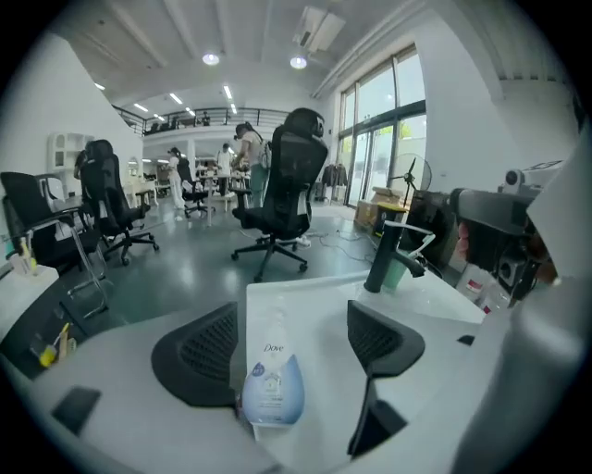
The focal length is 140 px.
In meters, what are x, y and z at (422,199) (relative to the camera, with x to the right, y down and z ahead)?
(1.671, -0.496, 1.478)

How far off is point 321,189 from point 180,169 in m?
5.23

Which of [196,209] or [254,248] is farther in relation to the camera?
[196,209]

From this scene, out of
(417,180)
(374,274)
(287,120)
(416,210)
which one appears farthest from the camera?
(417,180)

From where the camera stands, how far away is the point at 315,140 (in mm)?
803

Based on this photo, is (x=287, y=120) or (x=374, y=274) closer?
(x=374, y=274)

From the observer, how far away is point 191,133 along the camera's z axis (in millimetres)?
3904

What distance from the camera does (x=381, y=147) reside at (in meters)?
3.27

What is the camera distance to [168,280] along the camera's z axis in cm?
91.3

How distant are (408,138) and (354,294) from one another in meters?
4.02

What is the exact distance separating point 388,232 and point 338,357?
267 millimetres

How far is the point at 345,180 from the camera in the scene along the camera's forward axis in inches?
196.21

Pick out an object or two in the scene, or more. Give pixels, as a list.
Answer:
- white Dove bottle (272, 382)

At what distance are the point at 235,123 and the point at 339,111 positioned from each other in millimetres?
4439

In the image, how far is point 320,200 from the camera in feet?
20.17

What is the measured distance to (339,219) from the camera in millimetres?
3170

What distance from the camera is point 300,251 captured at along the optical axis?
160.1 cm

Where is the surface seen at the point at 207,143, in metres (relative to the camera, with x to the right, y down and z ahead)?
(-3.523, -3.668, 4.419)
